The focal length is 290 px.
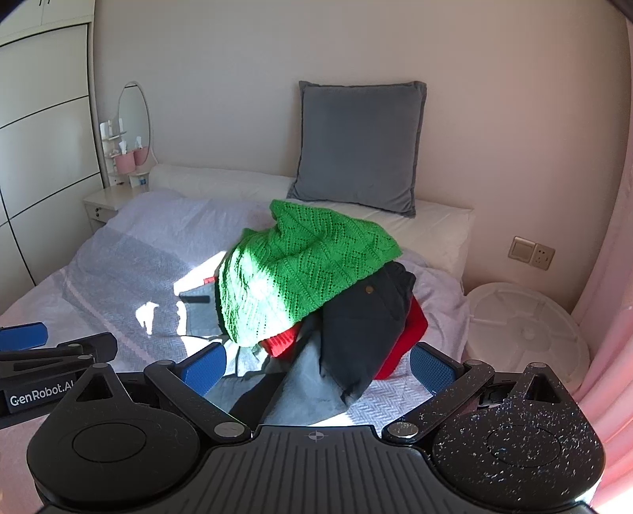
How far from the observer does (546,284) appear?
33.81 inches

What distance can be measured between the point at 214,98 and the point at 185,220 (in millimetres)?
630

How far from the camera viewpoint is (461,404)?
6.6cm

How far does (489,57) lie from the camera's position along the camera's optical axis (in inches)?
23.58

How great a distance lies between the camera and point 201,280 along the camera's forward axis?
0.799m

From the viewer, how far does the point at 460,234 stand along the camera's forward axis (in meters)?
0.842

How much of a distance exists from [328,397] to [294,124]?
3.156ft

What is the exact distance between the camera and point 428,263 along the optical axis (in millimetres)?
845

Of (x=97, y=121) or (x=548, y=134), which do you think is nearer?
(x=548, y=134)

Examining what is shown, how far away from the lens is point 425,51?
687 mm

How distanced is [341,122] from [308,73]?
0.853 feet

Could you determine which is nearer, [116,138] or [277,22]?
[277,22]

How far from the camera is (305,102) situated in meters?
0.894

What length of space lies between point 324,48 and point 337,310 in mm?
898

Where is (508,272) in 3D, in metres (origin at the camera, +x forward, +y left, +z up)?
(0.921, -0.702, 0.009)

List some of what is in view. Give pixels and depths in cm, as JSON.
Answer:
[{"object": "red garment", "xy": [412, 332], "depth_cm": 62.1}]

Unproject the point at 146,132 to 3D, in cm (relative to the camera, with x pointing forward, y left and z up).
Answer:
(139.2, 100.6, 84.4)

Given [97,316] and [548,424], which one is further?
[97,316]
